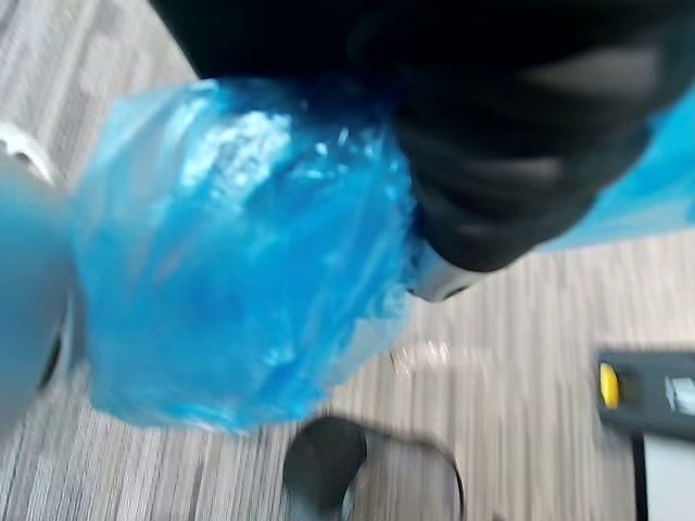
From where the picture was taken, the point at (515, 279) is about 115.7 cm away.
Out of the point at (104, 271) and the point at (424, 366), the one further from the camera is the point at (424, 366).
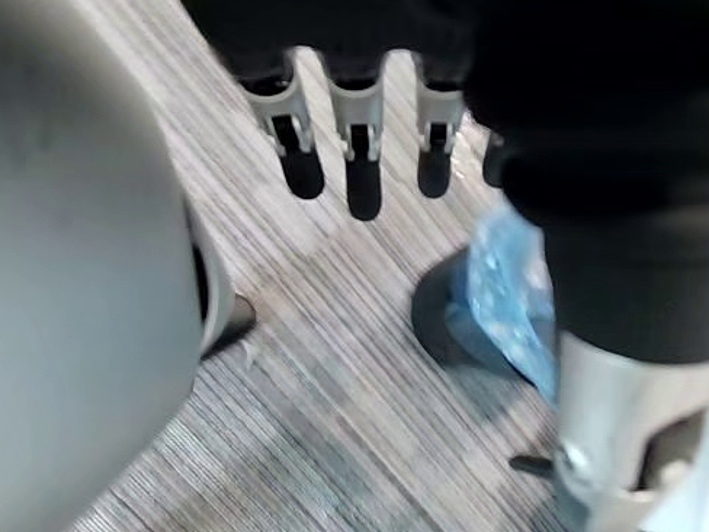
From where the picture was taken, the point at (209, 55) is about 64.0 cm away.
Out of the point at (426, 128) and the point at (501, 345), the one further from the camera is the point at (501, 345).
